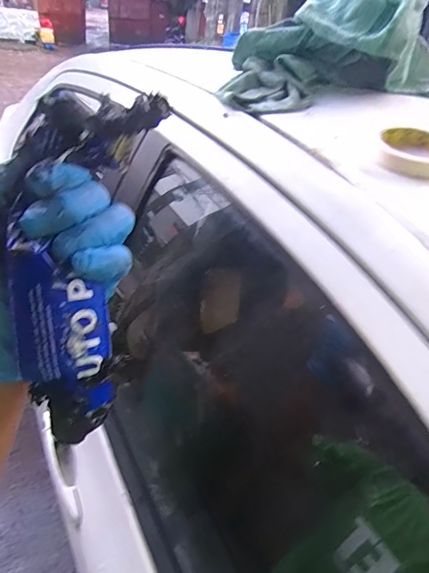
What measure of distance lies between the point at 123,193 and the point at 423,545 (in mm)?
672

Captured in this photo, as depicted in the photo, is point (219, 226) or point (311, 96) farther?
point (219, 226)

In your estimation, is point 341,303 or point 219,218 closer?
point 341,303

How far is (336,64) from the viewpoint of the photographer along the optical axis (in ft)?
2.052

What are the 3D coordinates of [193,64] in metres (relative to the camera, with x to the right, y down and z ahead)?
(-0.072, -0.773, 1.296)

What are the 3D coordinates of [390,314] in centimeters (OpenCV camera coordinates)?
(14.7, 2.2, 33.5)

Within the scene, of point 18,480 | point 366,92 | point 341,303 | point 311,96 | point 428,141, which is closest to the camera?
point 341,303

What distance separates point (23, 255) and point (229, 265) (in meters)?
2.278

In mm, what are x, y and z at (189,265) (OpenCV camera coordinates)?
(-162, -136, 2427)

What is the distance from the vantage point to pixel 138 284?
244.4 cm

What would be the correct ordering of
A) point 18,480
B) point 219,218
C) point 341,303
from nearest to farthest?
point 341,303 < point 18,480 < point 219,218

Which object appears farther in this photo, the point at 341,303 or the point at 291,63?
the point at 291,63

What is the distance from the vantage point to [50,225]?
205mm

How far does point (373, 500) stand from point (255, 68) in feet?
2.283

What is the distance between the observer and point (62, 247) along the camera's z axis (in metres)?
0.205

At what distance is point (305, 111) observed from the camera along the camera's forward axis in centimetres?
54.5

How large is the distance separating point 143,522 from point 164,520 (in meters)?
0.090

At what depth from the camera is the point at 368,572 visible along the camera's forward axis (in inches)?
21.63

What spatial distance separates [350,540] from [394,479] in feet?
0.407

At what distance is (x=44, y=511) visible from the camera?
1.366m

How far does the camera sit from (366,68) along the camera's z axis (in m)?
0.628

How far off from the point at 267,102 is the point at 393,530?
638mm

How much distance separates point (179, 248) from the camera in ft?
7.957
